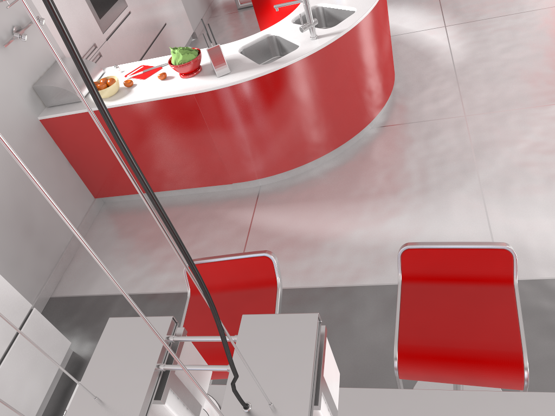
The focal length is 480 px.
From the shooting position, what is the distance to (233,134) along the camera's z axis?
3.24 meters

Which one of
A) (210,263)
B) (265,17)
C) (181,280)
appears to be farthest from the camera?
(265,17)

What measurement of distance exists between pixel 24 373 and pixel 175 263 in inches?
42.6

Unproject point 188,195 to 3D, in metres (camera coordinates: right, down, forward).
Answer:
(-0.69, -0.10, 3.74)

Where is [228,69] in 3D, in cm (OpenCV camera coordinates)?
(-31, -88, 307)

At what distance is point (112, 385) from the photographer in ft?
1.94

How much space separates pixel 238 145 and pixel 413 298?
6.25 ft

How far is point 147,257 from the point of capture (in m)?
3.35

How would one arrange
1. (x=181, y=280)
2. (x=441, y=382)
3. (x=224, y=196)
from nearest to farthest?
(x=441, y=382) < (x=181, y=280) < (x=224, y=196)

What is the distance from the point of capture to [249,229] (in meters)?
3.29

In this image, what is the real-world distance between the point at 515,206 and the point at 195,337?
2.68m

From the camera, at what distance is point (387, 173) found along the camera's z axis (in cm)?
333

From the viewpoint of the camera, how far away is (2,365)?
2.38 meters

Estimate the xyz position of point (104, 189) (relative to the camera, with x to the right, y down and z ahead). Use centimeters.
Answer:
(-136, -15, 379)

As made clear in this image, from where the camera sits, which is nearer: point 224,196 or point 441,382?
point 441,382

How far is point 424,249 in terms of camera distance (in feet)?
5.66

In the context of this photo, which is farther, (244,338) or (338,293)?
(338,293)

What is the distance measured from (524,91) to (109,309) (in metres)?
3.33

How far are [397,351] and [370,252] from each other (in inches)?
51.4

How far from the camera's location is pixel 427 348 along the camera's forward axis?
1568mm

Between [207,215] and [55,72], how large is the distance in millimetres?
1487

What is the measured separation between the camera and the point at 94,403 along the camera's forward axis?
22.9 inches

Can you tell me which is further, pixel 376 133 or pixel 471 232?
pixel 376 133
